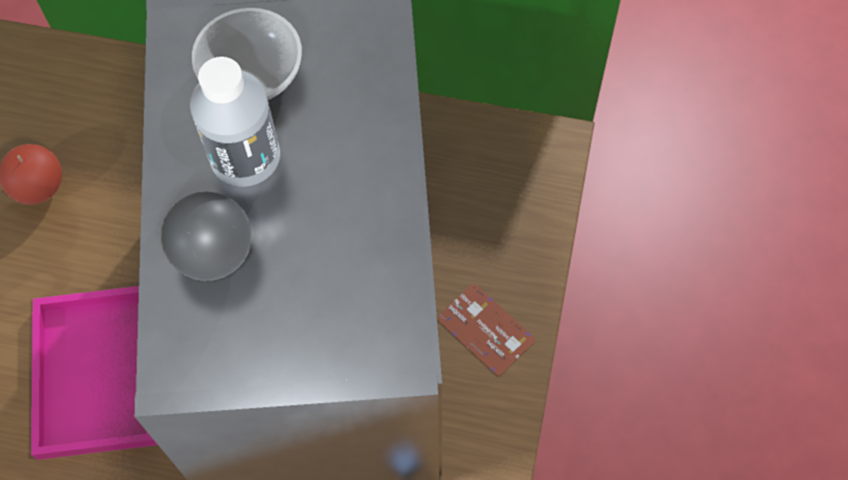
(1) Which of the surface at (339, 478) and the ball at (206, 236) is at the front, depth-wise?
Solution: The ball at (206, 236)
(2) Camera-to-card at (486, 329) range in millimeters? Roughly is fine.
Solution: 1190 mm
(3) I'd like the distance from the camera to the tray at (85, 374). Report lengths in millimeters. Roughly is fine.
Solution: 1174 mm
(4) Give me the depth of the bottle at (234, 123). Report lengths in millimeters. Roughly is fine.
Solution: 864 mm
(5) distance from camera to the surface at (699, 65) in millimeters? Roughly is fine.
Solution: 2347 mm
